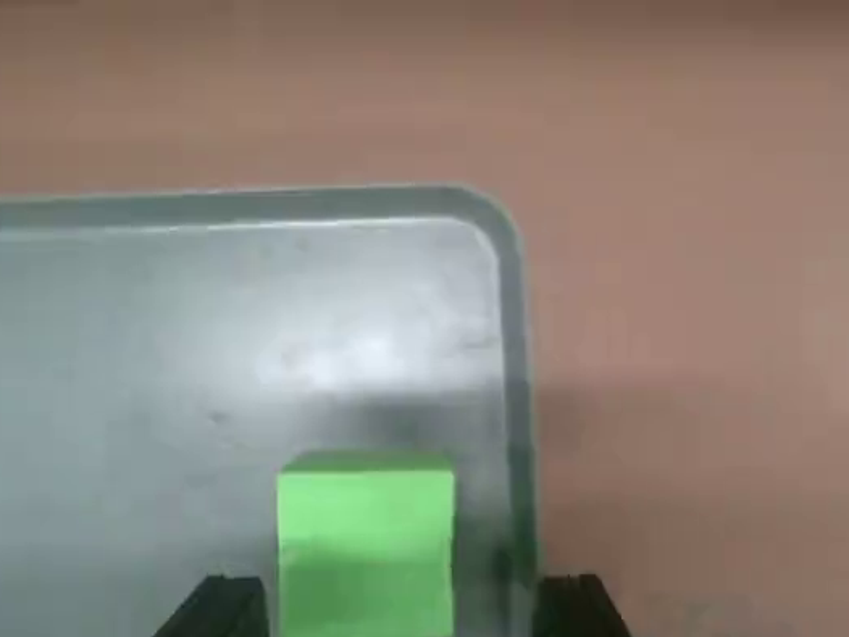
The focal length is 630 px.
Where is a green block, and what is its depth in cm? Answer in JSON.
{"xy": [367, 520], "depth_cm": 21.4}
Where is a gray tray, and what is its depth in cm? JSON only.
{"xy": [134, 355], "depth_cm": 27.0}
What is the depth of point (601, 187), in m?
0.280
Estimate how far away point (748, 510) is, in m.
0.289
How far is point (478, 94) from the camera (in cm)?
27.6
